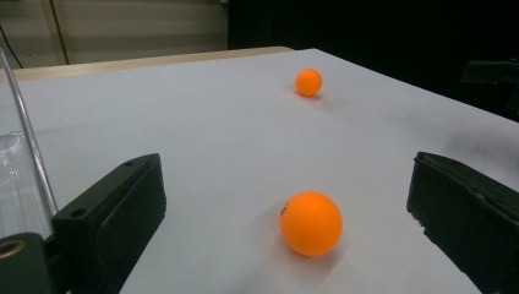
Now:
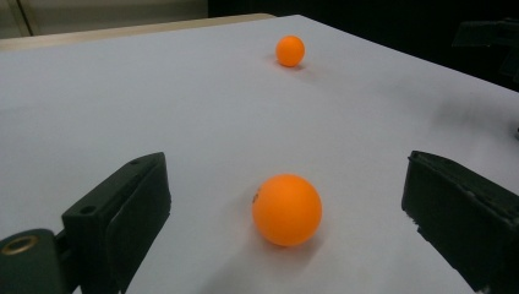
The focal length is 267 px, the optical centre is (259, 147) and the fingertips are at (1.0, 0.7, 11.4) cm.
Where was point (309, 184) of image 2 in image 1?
[330, 200]
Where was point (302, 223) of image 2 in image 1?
[325, 235]
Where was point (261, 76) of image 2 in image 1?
[281, 104]
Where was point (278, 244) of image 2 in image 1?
[302, 254]
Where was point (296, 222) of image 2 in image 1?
[320, 232]
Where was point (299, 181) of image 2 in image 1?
[322, 198]
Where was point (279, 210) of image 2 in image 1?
[305, 221]
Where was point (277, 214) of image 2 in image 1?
[303, 225]
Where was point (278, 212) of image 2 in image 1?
[304, 223]
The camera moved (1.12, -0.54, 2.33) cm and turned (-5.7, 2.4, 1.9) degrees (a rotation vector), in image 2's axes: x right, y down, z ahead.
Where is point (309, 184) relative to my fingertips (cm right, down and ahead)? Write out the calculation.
Same point in image 1: (330, 200)
Lens distortion: small
Without the rotation = (330, 200) rotated by (5.7, -2.4, -1.9) degrees = (318, 170)
Disparity in y = 170 - 184 = -14 px
Pixels from centre = 170 - 147 = 23 px
Depth = (focal length * move down - pixels from centre * move ahead) / disparity = (267 * (-0.54) - 23 * 2.33) / (-14) = (-144.18 - 53.59) / (-14) = -197.77 / (-14) = 14.1 cm
Right of the camera = (x - centre x) * depth / focal length = (309 - 259) * 14.1 / 267 = 2.6 cm
Down from the camera = (y - centre y) * depth / focal length = (184 - 147) * 14.1 / 267 = 2.0 cm
Offset = (right, down, depth) - fingertips = (2.6, 2.0, 14.1) - (1.0, 0.7, 11.4) = (1.6, 1.3, 2.7) cm
Between the fingers? no
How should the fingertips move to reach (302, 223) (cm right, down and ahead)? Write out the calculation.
Same point in image 1: (325, 235)
Lens distortion: small
Without the rotation = (325, 235) rotated by (5.7, -2.4, -1.9) degrees = (314, 204)
Disparity in y = 204 - 223 = -19 px
Pixels from centre = 204 - 147 = 57 px
Depth = (focal length * move down - pixels from centre * move ahead) / disparity = (267 * (-0.54) - 57 * 2.33) / (-19) = (-144.18 - 132.81) / (-19) = -276.99 / (-19) = 14.6 cm
Right of the camera = (x - centre x) * depth / focal length = (302 - 259) * 14.6 / 267 = 2.4 cm
Down from the camera = (y - centre y) * depth / focal length = (223 - 147) * 14.6 / 267 = 4.2 cm
Offset = (right, down, depth) - fingertips = (2.4, 4.2, 14.6) - (1.0, 0.7, 11.4) = (1.4, 3.5, 3.2) cm
Between the fingers? no
